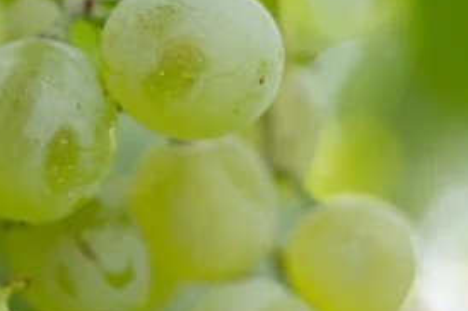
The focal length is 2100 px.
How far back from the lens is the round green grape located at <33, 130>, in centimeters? Around 21.2 cm.
